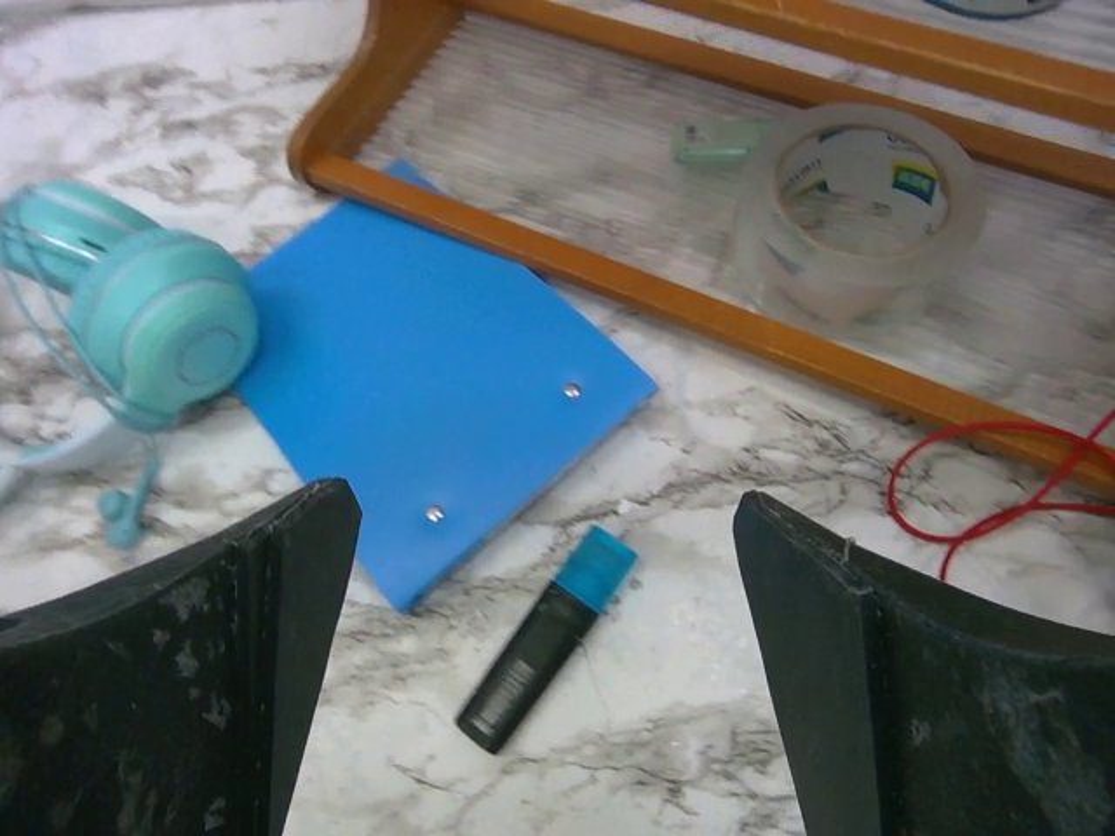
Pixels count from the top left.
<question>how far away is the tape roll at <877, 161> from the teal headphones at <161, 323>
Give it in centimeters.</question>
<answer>35.5 cm</answer>
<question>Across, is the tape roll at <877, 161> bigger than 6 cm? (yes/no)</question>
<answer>Yes</answer>
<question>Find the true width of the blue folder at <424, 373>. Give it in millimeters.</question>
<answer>157 mm</answer>
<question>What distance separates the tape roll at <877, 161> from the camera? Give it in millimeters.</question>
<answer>344 mm</answer>
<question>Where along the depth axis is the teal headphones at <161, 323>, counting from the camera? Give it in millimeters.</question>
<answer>307 mm</answer>
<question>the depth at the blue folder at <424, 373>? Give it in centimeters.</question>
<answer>35.1 cm</answer>
